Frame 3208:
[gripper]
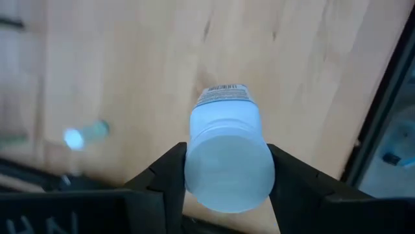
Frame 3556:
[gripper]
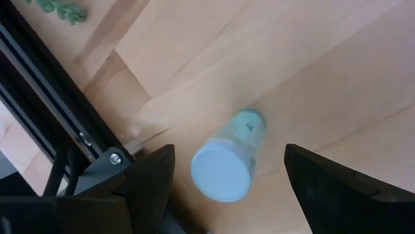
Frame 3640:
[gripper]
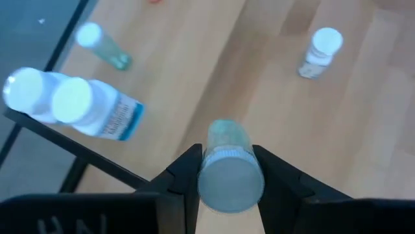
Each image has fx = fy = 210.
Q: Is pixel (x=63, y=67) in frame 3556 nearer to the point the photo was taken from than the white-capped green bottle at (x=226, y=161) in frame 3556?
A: no
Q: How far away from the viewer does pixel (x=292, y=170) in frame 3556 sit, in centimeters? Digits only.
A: 9.4
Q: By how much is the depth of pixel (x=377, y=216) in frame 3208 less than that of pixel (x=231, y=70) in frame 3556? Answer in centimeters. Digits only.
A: 9.2
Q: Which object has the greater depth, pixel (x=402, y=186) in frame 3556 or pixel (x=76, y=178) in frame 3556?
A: pixel (x=76, y=178) in frame 3556
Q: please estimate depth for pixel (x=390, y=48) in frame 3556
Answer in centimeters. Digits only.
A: 10.1
